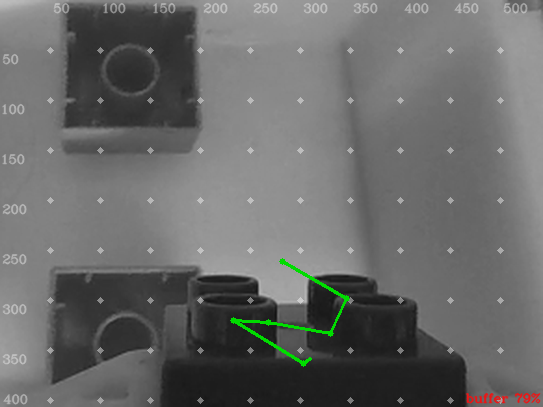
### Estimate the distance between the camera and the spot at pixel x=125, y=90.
170 mm.

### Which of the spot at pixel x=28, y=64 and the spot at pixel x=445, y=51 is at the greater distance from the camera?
The spot at pixel x=28, y=64.

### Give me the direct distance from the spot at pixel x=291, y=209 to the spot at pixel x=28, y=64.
78 mm.

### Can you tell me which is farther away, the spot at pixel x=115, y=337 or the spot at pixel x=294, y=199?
The spot at pixel x=294, y=199.

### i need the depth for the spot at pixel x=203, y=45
193 mm.

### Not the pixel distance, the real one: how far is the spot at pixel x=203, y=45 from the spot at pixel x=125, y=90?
32 mm.

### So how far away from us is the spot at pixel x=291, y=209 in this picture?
192 mm.

